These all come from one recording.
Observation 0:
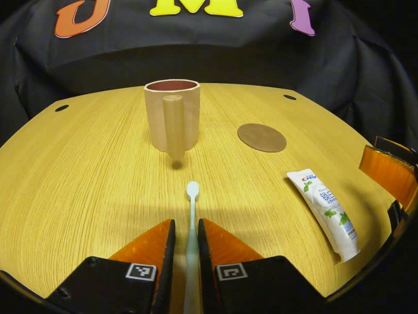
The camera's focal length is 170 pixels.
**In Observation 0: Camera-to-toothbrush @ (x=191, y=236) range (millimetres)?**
approx. 124 mm

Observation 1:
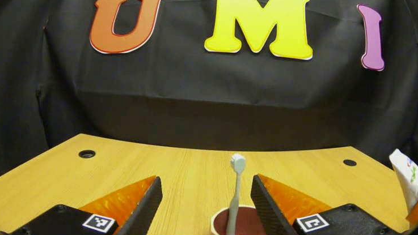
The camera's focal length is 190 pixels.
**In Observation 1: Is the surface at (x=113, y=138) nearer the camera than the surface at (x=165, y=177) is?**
no

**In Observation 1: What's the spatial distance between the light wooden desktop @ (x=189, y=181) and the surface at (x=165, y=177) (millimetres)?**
approx. 54 mm

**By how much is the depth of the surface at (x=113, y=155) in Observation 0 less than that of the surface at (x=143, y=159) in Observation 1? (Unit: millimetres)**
241 mm

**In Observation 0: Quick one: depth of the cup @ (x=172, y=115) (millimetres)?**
approx. 160 mm

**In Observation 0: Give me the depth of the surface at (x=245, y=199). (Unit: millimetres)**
approx. 172 mm

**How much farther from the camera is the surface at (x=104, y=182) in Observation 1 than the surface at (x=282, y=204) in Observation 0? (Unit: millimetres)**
143 mm

